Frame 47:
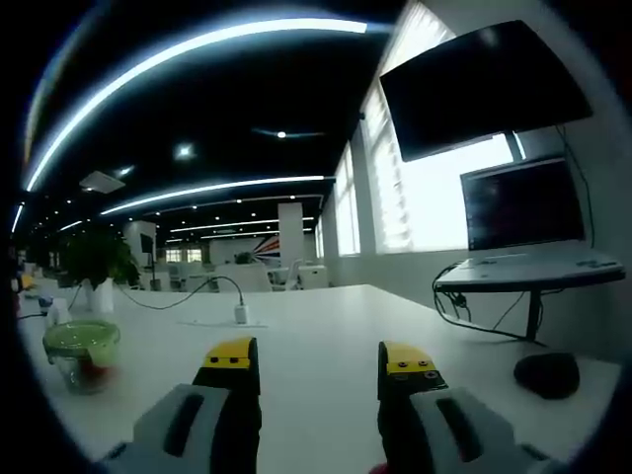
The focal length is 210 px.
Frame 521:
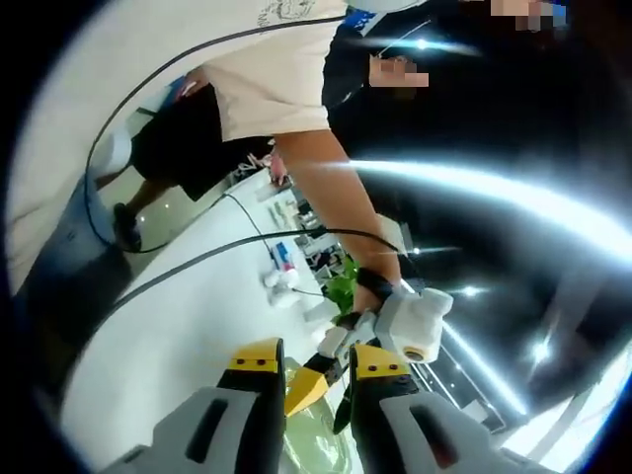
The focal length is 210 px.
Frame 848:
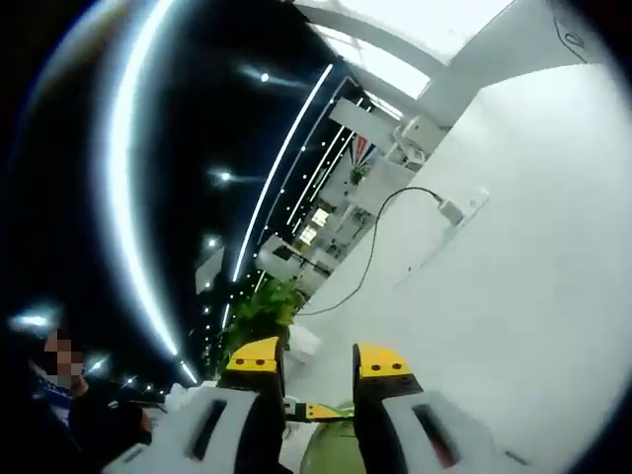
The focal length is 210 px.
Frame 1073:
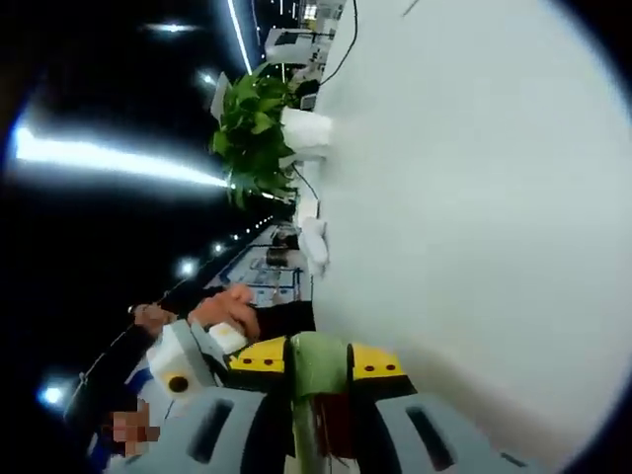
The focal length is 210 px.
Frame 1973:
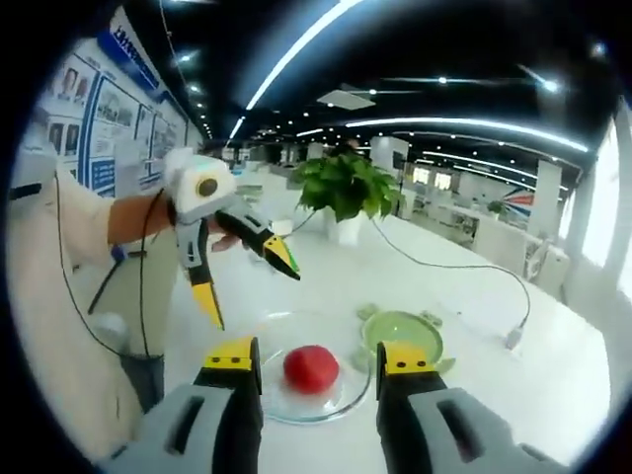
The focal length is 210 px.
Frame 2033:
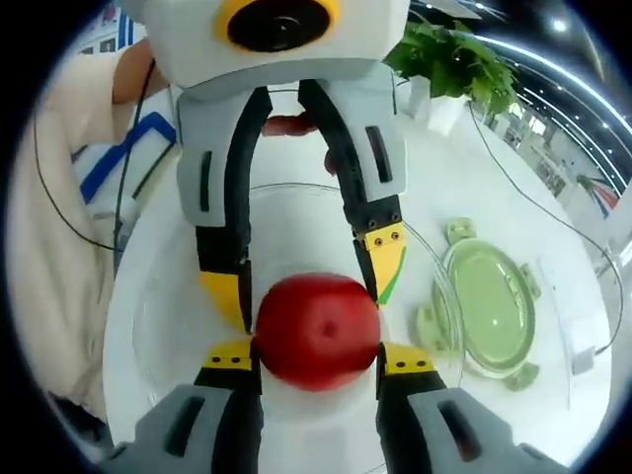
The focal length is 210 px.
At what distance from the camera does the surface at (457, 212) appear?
9.3 in.

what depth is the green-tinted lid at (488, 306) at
6.3 in.

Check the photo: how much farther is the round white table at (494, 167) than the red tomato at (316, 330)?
11.6 in.

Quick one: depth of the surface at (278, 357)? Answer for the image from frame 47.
12.3 in.

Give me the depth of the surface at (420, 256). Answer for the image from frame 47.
53.6 in.

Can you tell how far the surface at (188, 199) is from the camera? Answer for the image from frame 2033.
3.1 in.

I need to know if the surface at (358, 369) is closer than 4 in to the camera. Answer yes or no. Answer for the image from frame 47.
No.

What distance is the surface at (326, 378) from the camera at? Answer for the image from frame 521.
5.5 in.

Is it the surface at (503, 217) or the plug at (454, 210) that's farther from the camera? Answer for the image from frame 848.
The plug at (454, 210).

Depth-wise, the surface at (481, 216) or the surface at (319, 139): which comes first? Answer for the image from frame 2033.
The surface at (481, 216).

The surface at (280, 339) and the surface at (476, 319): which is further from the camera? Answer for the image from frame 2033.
The surface at (476, 319).

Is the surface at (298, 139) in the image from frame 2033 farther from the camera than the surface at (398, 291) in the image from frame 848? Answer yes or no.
No.

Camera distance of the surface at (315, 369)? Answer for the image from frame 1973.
8.3 in.

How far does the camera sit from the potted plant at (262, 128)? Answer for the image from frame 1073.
13.9 in.

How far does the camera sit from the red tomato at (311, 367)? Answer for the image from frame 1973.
8.3 in.

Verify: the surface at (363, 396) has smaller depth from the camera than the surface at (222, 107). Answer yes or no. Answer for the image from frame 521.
Yes.

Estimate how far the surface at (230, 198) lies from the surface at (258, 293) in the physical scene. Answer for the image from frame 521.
11.6 in.

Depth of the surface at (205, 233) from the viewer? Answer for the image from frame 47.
177.7 in.

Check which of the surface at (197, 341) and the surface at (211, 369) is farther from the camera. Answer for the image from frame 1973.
The surface at (197, 341).

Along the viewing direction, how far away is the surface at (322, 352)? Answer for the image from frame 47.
13.1 in.

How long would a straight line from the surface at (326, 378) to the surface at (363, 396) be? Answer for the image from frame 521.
3.7 in.

